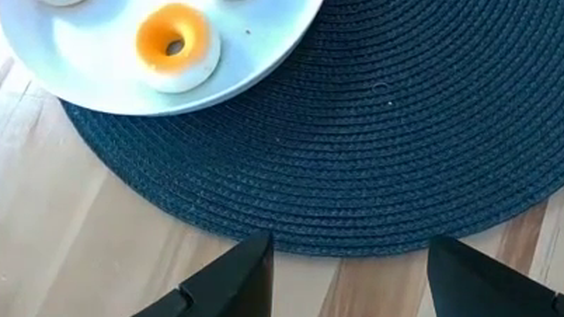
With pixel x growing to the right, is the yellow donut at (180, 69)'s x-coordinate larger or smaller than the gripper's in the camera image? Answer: smaller
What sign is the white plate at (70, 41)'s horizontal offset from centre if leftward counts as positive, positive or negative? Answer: positive
